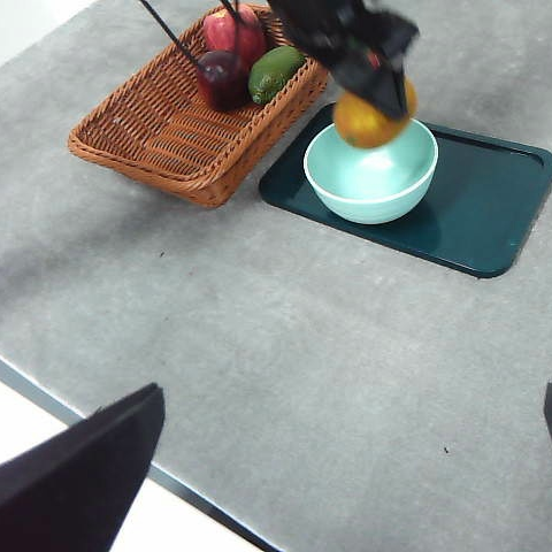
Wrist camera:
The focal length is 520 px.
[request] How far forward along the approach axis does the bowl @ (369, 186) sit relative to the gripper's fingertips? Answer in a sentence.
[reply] Along the tool axis, the bowl @ (369, 186) sits beyond the tool tip by 39.0 centimeters.
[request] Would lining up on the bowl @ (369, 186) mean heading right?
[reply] Yep
